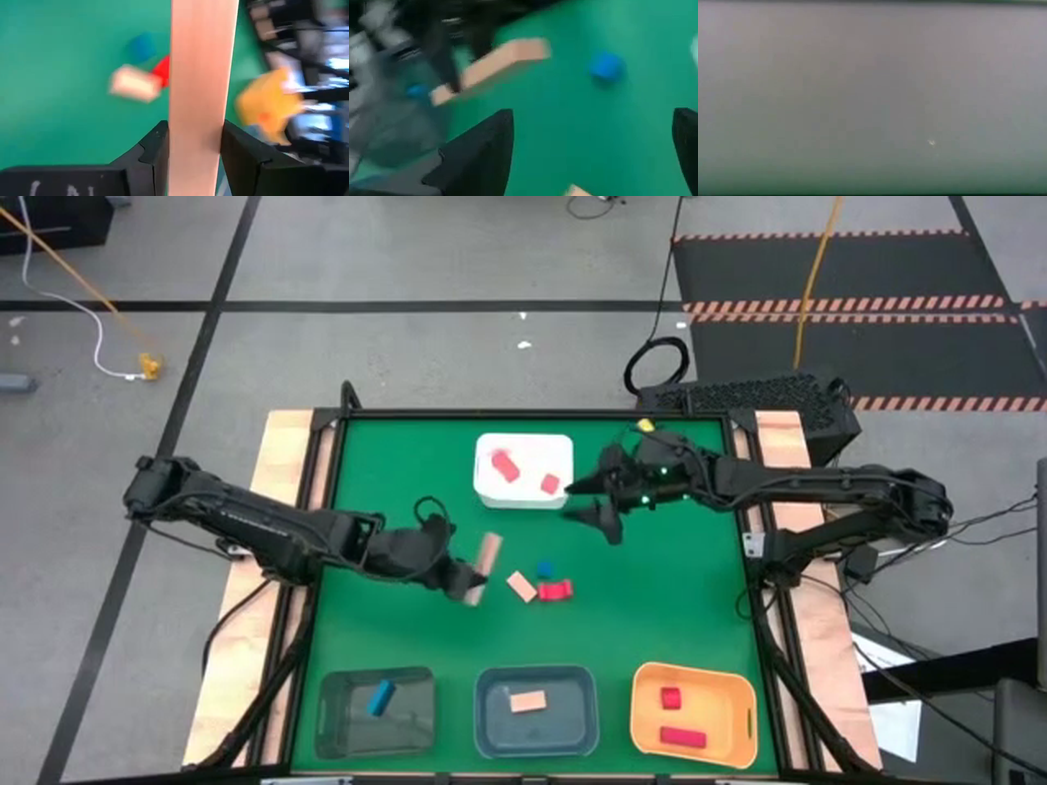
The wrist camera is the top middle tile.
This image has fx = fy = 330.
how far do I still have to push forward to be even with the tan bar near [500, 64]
14.8 cm
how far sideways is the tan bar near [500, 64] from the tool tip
Left by 5.8 cm
